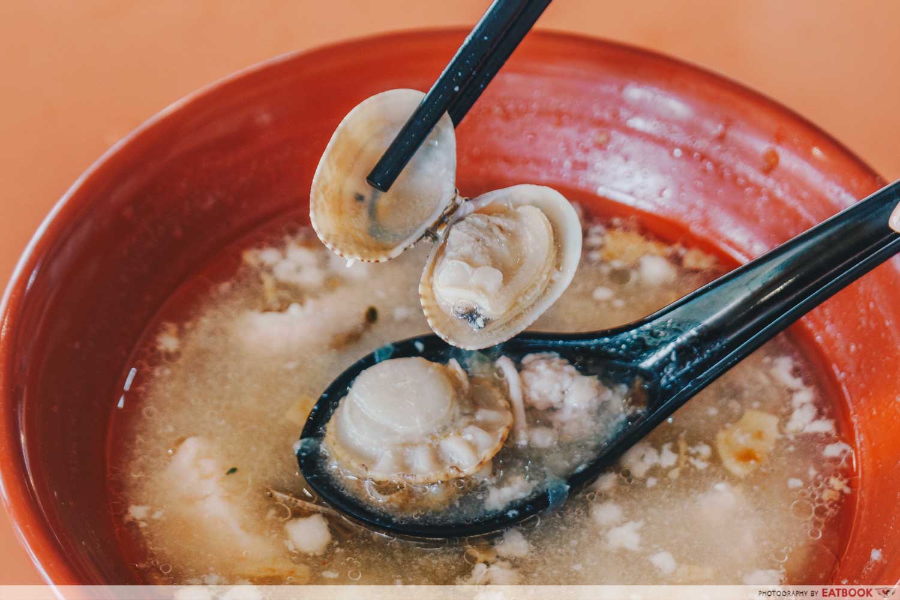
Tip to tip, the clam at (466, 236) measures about 0.053 m.
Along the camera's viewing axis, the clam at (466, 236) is 0.188 m out.
